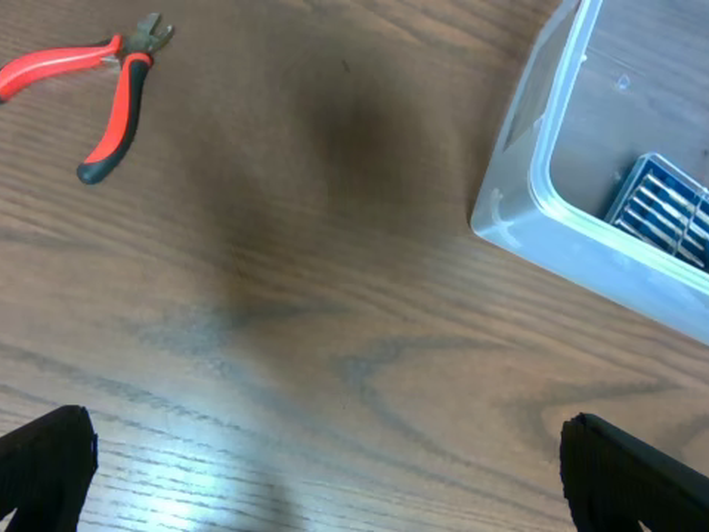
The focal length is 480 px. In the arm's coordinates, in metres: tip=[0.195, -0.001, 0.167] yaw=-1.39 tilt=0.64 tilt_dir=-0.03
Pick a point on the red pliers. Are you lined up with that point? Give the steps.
Red pliers: pixel (46, 64)
Going straight down, the gripper lands at: (280, 378)
Error right in the image ≈ -0.138 m
Error up in the image ≈ 0.174 m
Image right, in the arm's axes = (cos(yaw), sin(yaw)) = (cos(-1.39), sin(-1.39)) = (0.180, -0.984)
Image up, in the arm's axes = (-sin(yaw), cos(yaw)) = (0.984, 0.180)
Move = error right × image right + error up × image up = -0.138 × (0.180, -0.984) + 0.174 × (0.984, 0.180) = (0.146, 0.167) m
Target = tip + move = (0.195, -0.001) + (0.146, 0.167) = (0.341, 0.166) m
Distance to move = √(0.146² + 0.167²) = 0.222 m
Lined up (within 0.02 m)? 0.222 ≥ 0.02, so no
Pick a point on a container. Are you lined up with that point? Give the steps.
Container: pixel (662, 76)
Going straight down, the gripper lands at: (280, 378)
Error right in the image ≈ 0.262 m
Error up in the image ≈ 0.206 m
Image right, in the arm's axes = (cos(yaw), sin(yaw)) = (cos(-1.39), sin(-1.39)) = (0.180, -0.984)
Image up, in the arm's axes = (-sin(yaw), cos(yaw)) = (0.984, 0.180)
Move = error right × image right + error up × image up = 0.262 × (0.180, -0.984) + 0.206 × (0.984, 0.180) = (0.250, -0.221) m
Target = tip + move = (0.195, -0.001) + (0.250, -0.221) = (0.445, -0.222) m
Distance to move = √(0.250² + (-0.221)²) = 0.334 m
Lined up (within 0.02 m)? 0.334 ≥ 0.02, so no
